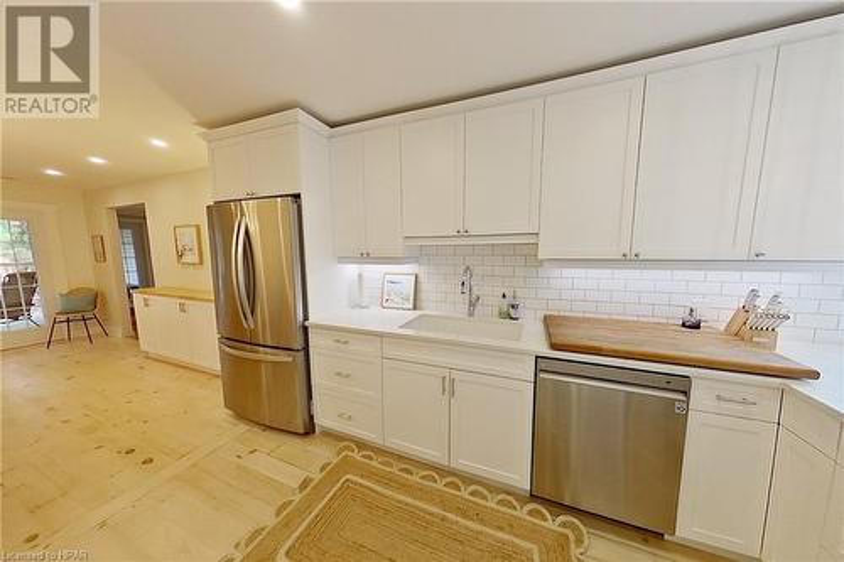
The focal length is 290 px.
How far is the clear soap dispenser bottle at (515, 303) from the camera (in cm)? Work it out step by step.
Opposite edges: (513, 290), (514, 320)
Actual span ≈ 22.7 cm
Span in pixels = sqrt((514 - 513)^2 + (320 - 290)^2) = 30 px
Distance = focal length * actual span / span in pixels = 290 * 22.7 / 30 = 219.4 cm
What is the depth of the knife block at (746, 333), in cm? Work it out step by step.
Opposite edges: (726, 323), (776, 348)
Actual span ≈ 29.8 cm
Span in pixels = sqrt((776 - 726)^2 + (348 - 323)^2) = 56 px
Distance = focal length * actual span / span in pixels = 290 * 29.8 / 56 = 154.3 cm
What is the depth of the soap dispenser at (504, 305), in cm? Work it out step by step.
Opposite edges: (504, 291), (503, 319)
Actual span ≈ 21.2 cm
Span in pixels = sqrt((504 - 503)^2 + (319 - 291)^2) = 28 px
Distance = focal length * actual span / span in pixels = 290 * 21.2 / 28 = 219.6 cm
